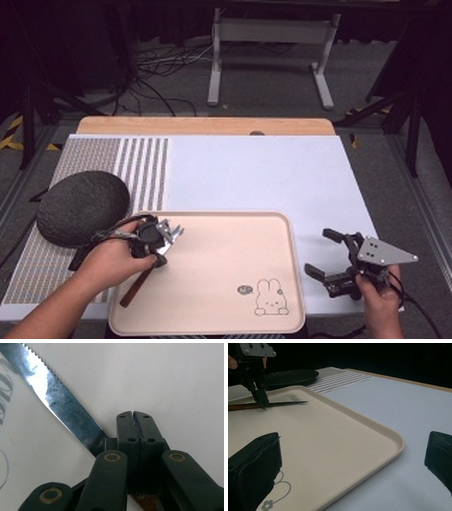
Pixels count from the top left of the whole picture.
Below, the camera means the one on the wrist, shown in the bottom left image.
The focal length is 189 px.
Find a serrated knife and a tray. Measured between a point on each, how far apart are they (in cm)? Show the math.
Serrated knife: at (53, 396), depth ≈ 10.8 cm
Tray: at (217, 383), depth ≈ 11.5 cm
Difference in the image plane ≈ 9.9 cm
Depth difference = 11.5 - 10.8 = 0.7 cm
Straight-line distance = √(difference in the image plane² + depth difference²) = √(9.9² + 0.7²) = 9.9 cm
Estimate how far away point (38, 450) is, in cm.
10.9
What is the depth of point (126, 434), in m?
0.09
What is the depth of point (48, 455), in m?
0.11
